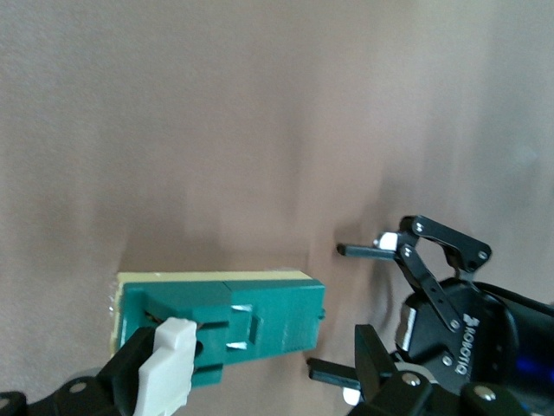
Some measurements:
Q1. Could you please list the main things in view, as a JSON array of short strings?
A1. ["teal block-like object with a cream edge", "white piece", "black robotic gripper", "brownish-grey surface"]

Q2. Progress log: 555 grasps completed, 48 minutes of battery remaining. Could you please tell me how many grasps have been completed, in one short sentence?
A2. 555 grasps have been completed.

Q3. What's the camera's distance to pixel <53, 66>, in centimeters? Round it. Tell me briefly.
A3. The depth is 15 centimetres.

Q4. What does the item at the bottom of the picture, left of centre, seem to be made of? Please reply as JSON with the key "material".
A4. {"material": "plastic"}

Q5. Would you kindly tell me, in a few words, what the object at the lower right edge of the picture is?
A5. A black robotic gripper

